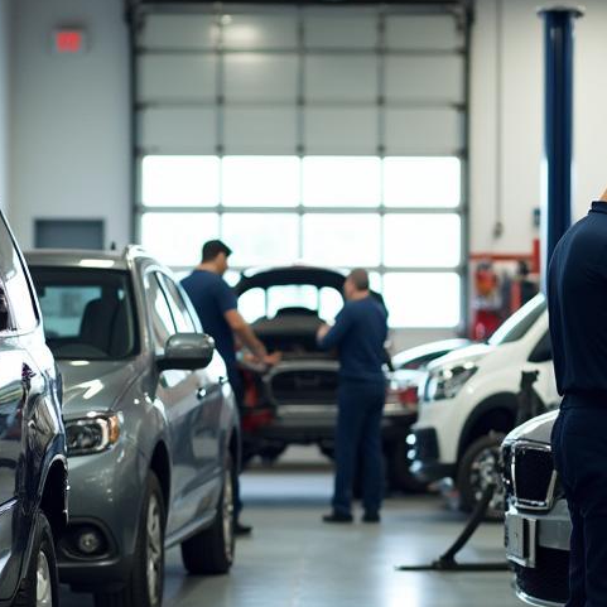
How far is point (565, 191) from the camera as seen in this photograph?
13198mm

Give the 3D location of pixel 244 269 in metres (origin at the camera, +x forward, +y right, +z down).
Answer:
(21.64, -0.74, -0.42)

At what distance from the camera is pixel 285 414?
45.5ft

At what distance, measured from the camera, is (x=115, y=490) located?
6.86 m

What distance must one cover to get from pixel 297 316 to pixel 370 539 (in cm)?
366

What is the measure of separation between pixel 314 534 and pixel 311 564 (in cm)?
164

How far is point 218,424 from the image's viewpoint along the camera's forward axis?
913 cm

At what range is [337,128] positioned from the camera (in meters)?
23.2

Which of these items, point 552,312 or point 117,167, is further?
point 117,167

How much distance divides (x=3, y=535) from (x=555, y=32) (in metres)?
9.34

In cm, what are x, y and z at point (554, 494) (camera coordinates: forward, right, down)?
(581, 85, 64)

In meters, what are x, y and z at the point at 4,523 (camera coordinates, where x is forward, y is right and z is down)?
(4.74, -0.82, 0.60)

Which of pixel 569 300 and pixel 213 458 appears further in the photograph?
pixel 213 458

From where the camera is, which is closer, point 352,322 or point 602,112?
point 352,322

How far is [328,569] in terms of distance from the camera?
32.3 ft

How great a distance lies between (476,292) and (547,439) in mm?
16389

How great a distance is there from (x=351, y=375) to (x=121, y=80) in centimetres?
1207

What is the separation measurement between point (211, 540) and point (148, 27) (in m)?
14.9

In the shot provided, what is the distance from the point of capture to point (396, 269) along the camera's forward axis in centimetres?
2306

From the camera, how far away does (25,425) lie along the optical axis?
16.2ft

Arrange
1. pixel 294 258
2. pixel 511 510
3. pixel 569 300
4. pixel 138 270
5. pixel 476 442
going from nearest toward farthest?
pixel 569 300 < pixel 511 510 < pixel 138 270 < pixel 476 442 < pixel 294 258

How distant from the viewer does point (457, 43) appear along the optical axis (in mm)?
23291

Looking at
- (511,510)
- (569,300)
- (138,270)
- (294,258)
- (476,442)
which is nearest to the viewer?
(569,300)
